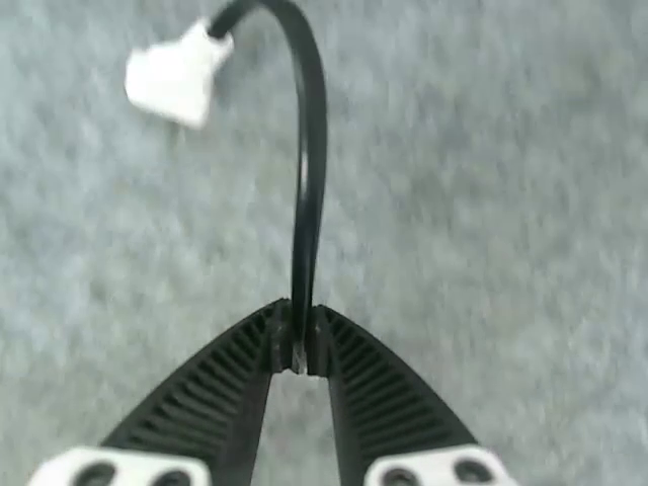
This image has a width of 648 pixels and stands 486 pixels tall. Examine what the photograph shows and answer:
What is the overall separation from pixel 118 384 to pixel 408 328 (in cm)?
12.5

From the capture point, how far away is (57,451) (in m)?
0.20

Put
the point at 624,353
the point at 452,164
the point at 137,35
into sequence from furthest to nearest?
the point at 624,353
the point at 452,164
the point at 137,35

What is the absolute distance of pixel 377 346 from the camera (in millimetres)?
108

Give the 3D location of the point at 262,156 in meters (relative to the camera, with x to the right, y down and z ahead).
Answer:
(-0.026, -0.031, 0.164)

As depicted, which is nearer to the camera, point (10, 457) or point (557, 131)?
point (557, 131)

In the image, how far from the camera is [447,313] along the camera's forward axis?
190 mm

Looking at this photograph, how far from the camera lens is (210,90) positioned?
155 millimetres

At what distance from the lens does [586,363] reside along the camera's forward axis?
0.20m

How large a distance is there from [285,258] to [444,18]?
0.332 ft

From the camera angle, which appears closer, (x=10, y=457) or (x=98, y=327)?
(x=98, y=327)

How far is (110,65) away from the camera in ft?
0.50

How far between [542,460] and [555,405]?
0.108ft

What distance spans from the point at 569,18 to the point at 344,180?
0.305 ft

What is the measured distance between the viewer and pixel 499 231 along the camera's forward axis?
0.18 metres

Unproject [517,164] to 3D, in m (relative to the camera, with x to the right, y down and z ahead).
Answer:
(0.068, -0.029, 0.170)

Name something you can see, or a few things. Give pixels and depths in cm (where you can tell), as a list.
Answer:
- white plug (178, 80): 14.9 cm
- black cord (307, 193)

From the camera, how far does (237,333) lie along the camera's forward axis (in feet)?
0.36
